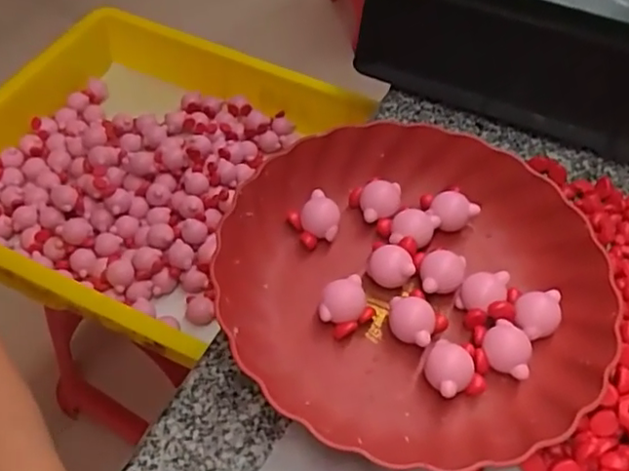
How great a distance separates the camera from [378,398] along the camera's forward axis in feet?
1.244

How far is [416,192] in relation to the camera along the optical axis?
484mm

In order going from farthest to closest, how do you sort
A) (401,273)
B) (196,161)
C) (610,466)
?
(196,161) → (401,273) → (610,466)

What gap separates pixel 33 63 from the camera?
30.66 inches

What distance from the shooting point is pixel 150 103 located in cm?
96.5

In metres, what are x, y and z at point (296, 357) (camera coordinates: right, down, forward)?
(-0.012, 0.077, 0.387)

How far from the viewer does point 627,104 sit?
518 millimetres

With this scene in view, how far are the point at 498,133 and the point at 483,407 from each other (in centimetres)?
25.3

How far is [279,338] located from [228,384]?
0.141 feet

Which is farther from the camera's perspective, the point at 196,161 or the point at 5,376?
the point at 196,161

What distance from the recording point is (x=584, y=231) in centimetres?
41.3

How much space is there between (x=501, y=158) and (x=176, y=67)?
1.959ft

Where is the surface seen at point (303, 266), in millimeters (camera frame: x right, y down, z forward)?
(-8, 22, 438)

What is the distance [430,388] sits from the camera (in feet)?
1.276

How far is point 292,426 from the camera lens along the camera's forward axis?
366 mm

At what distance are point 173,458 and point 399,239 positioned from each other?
20.5cm

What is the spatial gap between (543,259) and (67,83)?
2.232 ft

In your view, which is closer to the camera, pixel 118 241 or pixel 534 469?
pixel 534 469

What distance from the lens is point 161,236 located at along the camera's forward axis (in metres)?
0.680

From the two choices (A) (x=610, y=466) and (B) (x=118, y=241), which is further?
(B) (x=118, y=241)

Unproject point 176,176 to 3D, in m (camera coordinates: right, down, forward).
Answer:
(-0.176, -0.076, 0.760)

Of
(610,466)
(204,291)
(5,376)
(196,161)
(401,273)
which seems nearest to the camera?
(5,376)

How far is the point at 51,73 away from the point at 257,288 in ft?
1.854
